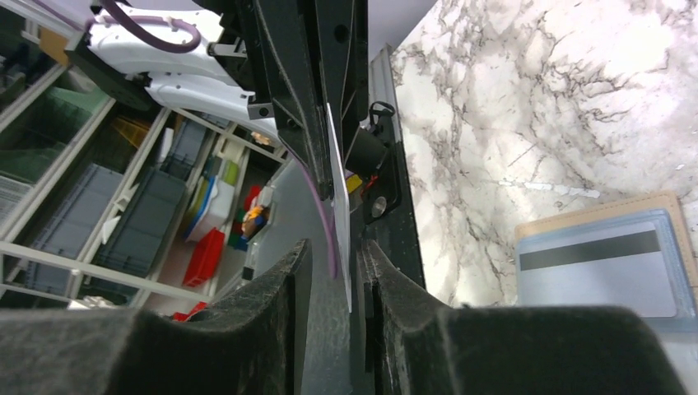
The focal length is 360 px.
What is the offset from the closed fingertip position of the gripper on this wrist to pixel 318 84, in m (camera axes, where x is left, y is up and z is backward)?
(0.010, 0.076, -0.027)

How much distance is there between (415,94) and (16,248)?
1988 mm

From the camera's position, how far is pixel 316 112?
0.171 m

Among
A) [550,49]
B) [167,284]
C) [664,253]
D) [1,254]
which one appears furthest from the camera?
[167,284]

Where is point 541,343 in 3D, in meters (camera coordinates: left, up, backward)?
(-0.017, -0.013, -0.032)

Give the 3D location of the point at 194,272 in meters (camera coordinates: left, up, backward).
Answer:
(0.903, -0.419, -2.043)

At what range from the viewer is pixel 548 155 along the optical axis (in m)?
0.298

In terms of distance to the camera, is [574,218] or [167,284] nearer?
[574,218]

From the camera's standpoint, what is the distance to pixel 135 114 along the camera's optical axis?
96.56 inches

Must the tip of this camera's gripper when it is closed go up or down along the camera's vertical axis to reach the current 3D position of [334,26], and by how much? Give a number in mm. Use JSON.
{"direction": "up", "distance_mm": 104}

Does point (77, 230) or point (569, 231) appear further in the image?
point (77, 230)

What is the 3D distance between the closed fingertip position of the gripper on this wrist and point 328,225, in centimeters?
43.6

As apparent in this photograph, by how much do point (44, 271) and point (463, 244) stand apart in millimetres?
2140

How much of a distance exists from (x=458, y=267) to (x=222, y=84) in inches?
13.87

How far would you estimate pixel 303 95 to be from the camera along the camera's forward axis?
0.172 meters

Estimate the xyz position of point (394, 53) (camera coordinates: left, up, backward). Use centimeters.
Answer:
(-7.9, 27.1, -65.6)

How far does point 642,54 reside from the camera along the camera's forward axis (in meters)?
0.264

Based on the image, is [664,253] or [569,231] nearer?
[664,253]

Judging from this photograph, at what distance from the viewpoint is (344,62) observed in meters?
0.177

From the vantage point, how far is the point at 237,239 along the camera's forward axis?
226.2 centimetres

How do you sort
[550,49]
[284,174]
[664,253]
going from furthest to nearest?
[284,174]
[550,49]
[664,253]

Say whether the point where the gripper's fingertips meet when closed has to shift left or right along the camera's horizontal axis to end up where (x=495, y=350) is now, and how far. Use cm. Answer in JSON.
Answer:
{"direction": "right", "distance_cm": 2.0}

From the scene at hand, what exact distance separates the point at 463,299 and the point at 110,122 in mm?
2676

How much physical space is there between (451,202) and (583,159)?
13.1cm

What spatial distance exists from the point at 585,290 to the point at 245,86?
1.129ft

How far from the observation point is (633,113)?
0.831 ft

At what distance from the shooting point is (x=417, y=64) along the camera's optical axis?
55.7cm
